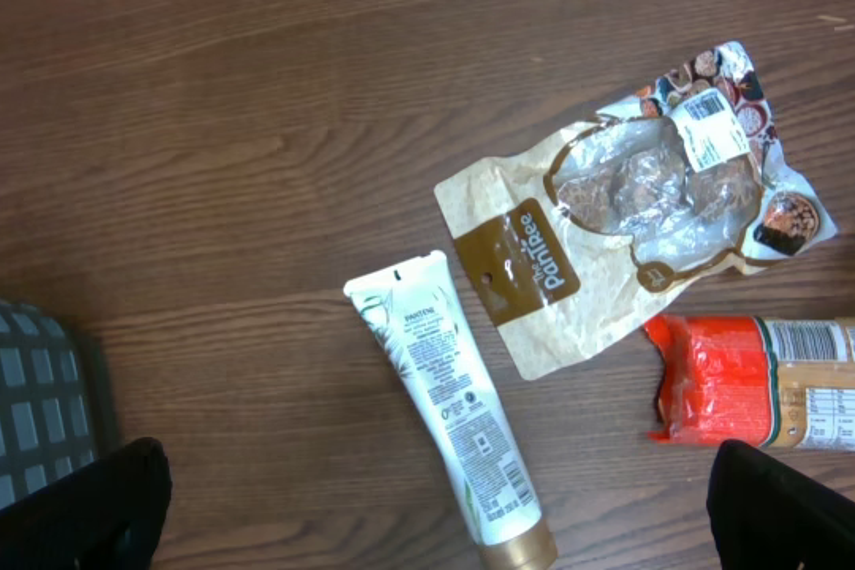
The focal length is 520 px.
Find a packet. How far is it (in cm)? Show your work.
Location: (656, 198)
Opposite edges: (475, 289), (776, 137)
Size in the image = sqrt((776 - 475)^2 + (289 - 137)^2) = 337 px
Actual size ≈ 22.5 cm
Distance from the camera = focal length * actual size / size in the image = 520 * 22.5 / 337 = 34.7 cm
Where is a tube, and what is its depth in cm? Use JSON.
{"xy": [406, 301], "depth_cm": 34.5}
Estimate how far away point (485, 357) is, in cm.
36.7
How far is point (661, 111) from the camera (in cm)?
34.5
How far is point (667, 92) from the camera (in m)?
0.35
